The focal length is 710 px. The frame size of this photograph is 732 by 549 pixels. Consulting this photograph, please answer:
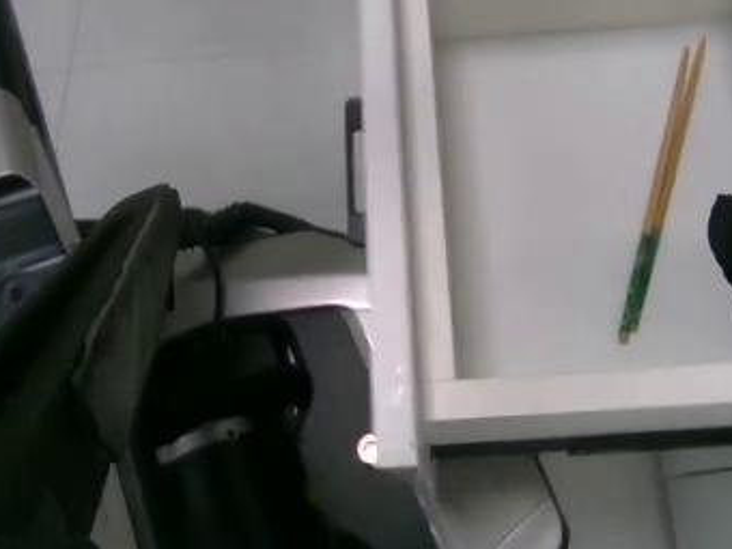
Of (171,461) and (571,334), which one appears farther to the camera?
(171,461)

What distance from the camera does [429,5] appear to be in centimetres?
50.5

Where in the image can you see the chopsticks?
(657,186)

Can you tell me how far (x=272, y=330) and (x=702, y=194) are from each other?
400 millimetres

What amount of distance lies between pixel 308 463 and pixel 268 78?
2.053 feet

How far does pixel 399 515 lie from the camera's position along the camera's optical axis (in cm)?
59.2

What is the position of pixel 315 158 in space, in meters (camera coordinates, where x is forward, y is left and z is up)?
(1.001, 0.070, 0.166)

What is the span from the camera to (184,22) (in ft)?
3.638

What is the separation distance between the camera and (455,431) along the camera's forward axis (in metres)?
0.377

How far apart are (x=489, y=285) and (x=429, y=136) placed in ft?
0.483

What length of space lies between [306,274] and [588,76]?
0.320 m

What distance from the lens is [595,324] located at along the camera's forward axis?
46.5 centimetres

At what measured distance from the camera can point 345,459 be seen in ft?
2.057

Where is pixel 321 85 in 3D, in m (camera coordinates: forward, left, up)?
(1.031, 0.063, 0.280)

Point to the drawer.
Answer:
(412,166)

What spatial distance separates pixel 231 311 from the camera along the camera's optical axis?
69.2cm

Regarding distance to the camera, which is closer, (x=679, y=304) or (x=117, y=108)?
(x=679, y=304)

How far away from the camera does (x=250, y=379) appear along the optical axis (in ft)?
2.288

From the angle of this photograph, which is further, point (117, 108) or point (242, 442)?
point (117, 108)
